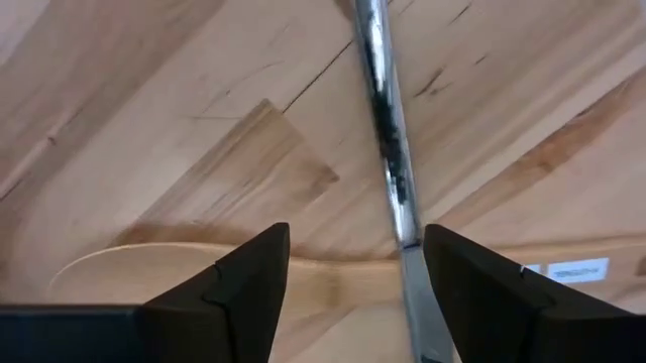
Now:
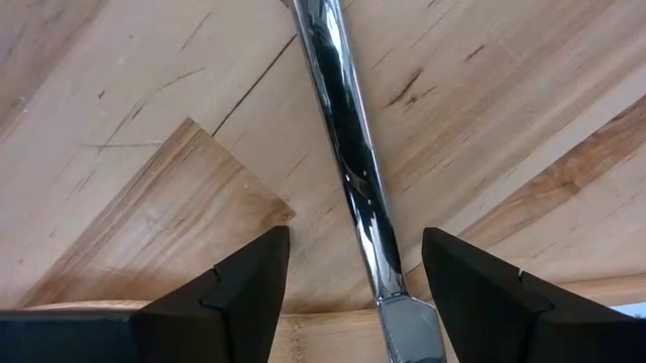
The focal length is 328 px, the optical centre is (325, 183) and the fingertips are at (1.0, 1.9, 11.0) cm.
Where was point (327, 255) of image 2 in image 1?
[361, 212]
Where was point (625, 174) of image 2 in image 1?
[587, 158]
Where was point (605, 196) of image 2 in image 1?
[572, 175]
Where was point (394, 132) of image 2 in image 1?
[419, 117]
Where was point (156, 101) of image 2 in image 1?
[243, 84]
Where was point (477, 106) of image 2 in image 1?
[480, 100]
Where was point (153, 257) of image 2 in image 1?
[222, 211]
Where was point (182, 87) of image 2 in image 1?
[264, 74]
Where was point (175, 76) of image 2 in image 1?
[260, 66]
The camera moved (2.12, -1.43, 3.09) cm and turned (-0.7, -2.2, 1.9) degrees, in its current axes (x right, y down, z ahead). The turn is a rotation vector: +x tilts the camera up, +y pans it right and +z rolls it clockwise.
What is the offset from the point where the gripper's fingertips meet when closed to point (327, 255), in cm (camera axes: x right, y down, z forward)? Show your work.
In image 1: (361, 212)
Lens distortion: small
Without the rotation = (361, 212) rotated by (0.7, 2.2, -1.9) degrees = (375, 207)
Parallax in x = 375 - 327 = 48 px
Pixels from centre = 375 - 325 = 50 px
Depth = (focal length × move right - pixels from centre × move ahead) / parallax = (328 × 2.12 - 50 × 3.09) / 48 = (695.36 - 154.5) / 48 = 540.86 / 48 = 11.3 cm
Right of the camera = (x - centre x) × depth / focal length = (327 - 325) × 11.3 / 328 = 0.1 cm
Down from the camera = (y - centre y) × depth / focal length = (255 - 183) × 11.3 / 328 = 2.5 cm
Offset = (right, down, depth) - fingertips = (0.1, 2.5, 11.3) - (1.0, 1.9, 11.0) = (-0.9, 0.6, 0.3) cm
Between the fingers? yes
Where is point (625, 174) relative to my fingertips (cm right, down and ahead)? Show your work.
In image 1: (587, 158)
Lens distortion: small
Without the rotation = (587, 158) rotated by (0.7, 2.2, -1.9) degrees = (608, 144)
Parallax in y = 144 - 174 = -30 px
Pixels from centre = 144 - 183 = -39 px
Depth = (focal length × move down - pixels from centre × move ahead) / parallax = (328 × (-1.43) - (-39) × 3.09) / (-30) = (-469.04 - (-120.51)) / (-30) = -348.53 / (-30) = 11.6 cm
Right of the camera ≈ 10.8 cm
Down from the camera ≈ -0.3 cm
Offset = (right, down, depth) - fingertips = (10.8, -0.3, 11.6) - (1.0, 1.9, 11.0) = (9.8, -2.2, 0.6) cm
Between the fingers? no
